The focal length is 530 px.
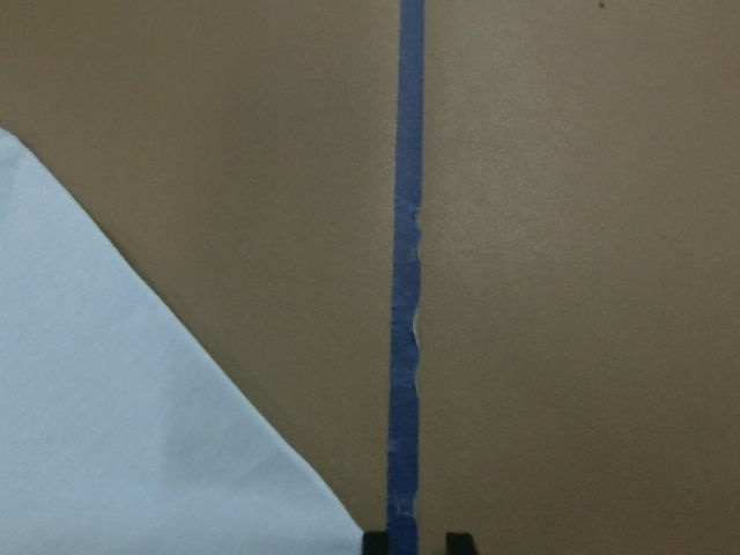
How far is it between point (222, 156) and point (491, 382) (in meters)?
0.13

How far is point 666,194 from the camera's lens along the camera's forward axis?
19.2cm

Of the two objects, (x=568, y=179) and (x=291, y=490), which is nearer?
(x=291, y=490)

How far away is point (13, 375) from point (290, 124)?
138 mm

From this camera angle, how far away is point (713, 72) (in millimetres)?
204

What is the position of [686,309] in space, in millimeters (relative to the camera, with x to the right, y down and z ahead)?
(106, 11, 181)

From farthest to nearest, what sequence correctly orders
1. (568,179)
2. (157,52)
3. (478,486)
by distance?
(157,52), (568,179), (478,486)

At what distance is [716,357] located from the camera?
17.6 centimetres

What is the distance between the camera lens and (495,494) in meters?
0.17

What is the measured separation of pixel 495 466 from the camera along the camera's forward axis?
6.76 inches

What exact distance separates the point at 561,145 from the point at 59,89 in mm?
207

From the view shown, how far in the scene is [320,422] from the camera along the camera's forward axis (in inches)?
7.09

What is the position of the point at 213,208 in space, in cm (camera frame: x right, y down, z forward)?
(-6.1, -2.6, 20.5)

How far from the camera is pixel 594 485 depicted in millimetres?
168

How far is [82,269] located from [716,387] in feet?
0.74

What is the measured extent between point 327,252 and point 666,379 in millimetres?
122

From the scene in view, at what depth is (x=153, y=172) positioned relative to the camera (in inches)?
8.32

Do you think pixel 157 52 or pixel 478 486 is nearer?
pixel 478 486

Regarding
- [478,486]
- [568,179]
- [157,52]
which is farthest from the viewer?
[157,52]

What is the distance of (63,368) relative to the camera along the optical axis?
19.2 cm

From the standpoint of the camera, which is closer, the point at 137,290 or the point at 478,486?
the point at 478,486

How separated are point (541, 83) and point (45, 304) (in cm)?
20.6

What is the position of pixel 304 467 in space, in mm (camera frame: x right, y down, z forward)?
(-22, 63, 175)
